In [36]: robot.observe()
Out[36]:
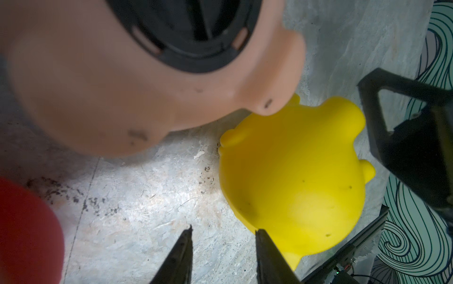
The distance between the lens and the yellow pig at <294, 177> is 95mm.
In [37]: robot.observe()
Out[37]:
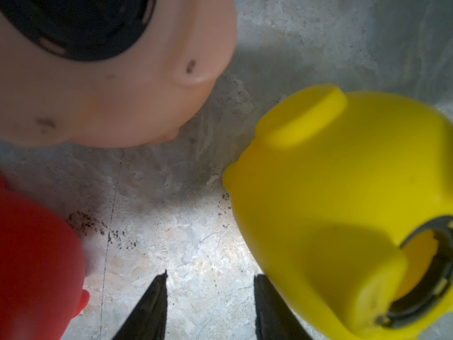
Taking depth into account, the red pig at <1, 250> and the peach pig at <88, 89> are 77mm apart.
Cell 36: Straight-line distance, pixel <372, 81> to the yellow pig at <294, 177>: 105mm.
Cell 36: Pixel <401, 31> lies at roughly 284mm from the camera.
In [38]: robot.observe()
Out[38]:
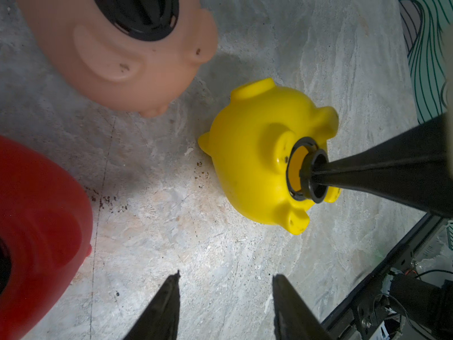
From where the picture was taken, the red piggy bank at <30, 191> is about 85mm away.
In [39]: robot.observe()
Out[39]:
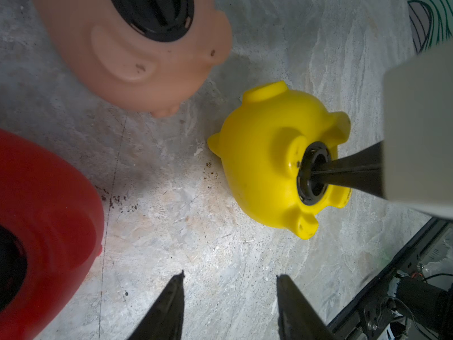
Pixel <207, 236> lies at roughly 205mm from the camera.
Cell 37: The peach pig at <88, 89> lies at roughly 54mm from the camera.
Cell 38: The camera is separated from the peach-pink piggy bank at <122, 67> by 94mm.
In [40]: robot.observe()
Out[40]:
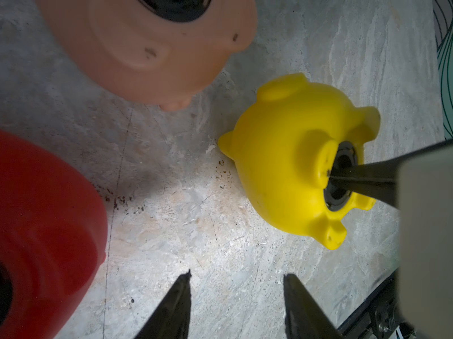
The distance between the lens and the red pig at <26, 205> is 71mm.
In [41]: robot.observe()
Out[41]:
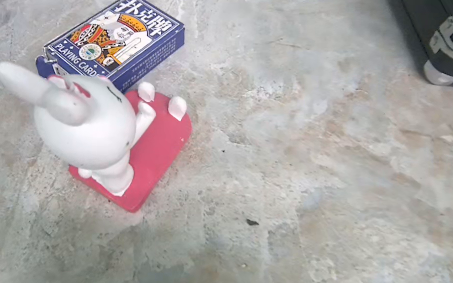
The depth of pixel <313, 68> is 271mm.
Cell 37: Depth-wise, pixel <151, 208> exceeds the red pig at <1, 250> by 77mm.
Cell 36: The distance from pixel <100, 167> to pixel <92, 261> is 75mm.
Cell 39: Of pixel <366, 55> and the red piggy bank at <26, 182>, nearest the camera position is the red piggy bank at <26, 182>.
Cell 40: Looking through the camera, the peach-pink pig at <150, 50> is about 80mm away.
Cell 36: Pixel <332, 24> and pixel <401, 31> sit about 207mm from each other.
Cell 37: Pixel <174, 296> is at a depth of 156mm.
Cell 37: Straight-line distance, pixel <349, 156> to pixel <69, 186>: 176mm.
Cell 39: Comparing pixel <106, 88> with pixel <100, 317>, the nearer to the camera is pixel <106, 88>.
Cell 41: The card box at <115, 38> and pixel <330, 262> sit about 196mm from each other.
